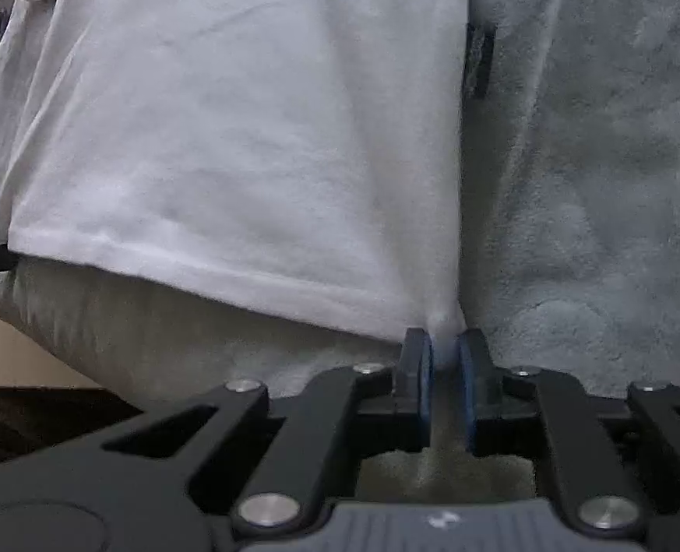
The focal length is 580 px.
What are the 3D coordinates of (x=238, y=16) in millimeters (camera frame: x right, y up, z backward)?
(-50, 116, -245)

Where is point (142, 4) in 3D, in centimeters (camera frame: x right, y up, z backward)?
(-12.1, 15.2, -29.9)

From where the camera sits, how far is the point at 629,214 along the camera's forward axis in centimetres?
14.5

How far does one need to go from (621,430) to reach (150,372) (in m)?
0.221

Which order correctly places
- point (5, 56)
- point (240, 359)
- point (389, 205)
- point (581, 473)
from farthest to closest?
point (5, 56) > point (240, 359) > point (389, 205) > point (581, 473)

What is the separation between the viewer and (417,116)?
17.3 centimetres

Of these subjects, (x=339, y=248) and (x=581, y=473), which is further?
(x=339, y=248)

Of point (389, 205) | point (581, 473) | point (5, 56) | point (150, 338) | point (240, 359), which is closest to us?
point (581, 473)

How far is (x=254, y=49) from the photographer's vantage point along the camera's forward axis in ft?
0.769

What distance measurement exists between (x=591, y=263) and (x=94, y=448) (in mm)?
132

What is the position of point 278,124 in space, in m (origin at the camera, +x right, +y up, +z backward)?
(-0.025, 0.057, -0.218)

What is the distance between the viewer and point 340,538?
0.059 m

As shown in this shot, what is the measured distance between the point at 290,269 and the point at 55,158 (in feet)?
0.699

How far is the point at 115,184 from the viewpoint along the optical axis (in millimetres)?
277

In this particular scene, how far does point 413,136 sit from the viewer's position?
173mm

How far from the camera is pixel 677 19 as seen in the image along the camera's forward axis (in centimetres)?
13.8

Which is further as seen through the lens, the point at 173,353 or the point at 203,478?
the point at 173,353

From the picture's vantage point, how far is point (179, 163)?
0.821 feet

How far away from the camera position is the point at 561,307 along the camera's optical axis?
0.153 m

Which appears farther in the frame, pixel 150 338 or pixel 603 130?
pixel 150 338

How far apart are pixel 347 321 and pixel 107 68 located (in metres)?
0.231

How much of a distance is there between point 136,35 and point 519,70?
227mm

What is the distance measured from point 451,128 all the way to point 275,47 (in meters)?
0.099
